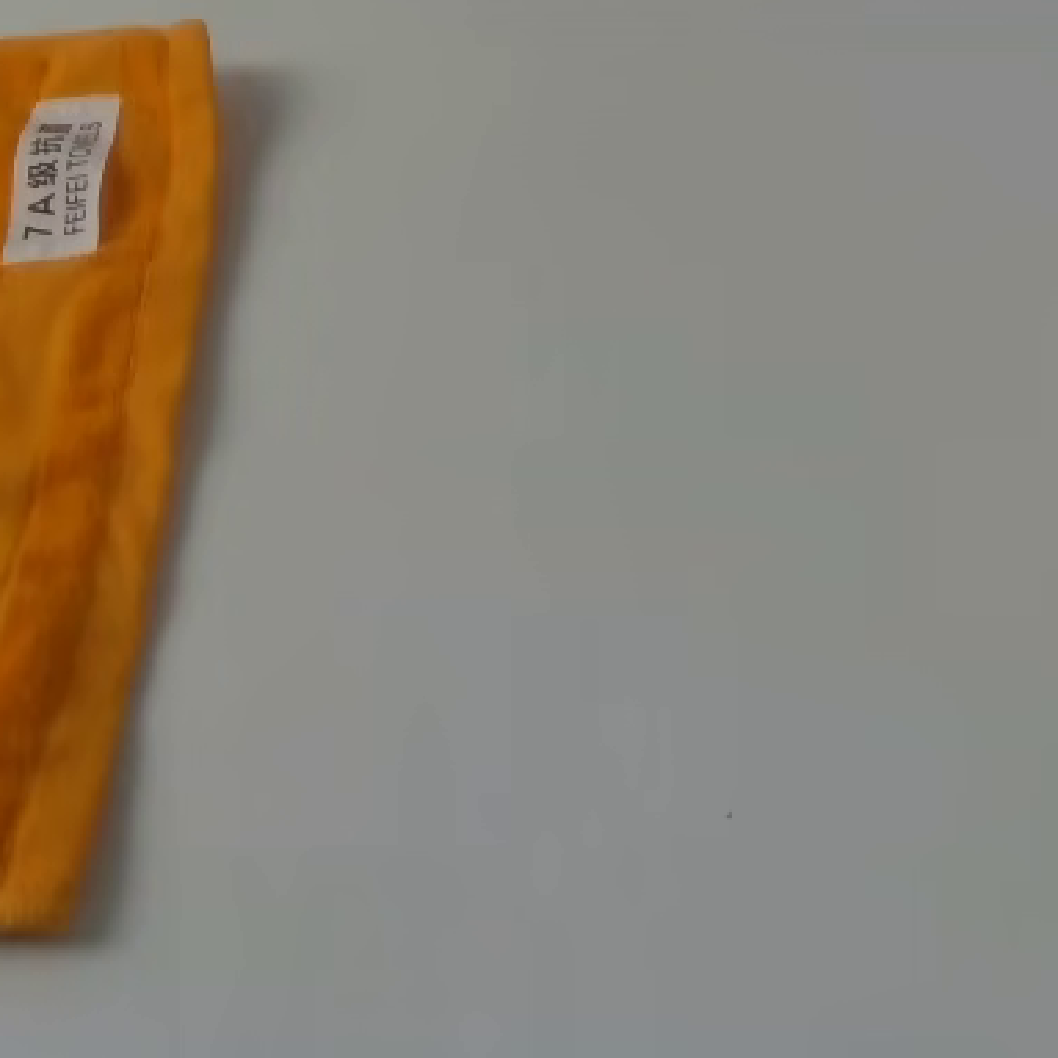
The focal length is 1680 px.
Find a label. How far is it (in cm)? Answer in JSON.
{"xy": [59, 178], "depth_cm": 51.1}
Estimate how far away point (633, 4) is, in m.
0.584
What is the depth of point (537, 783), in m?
0.394
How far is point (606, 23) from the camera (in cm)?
57.7
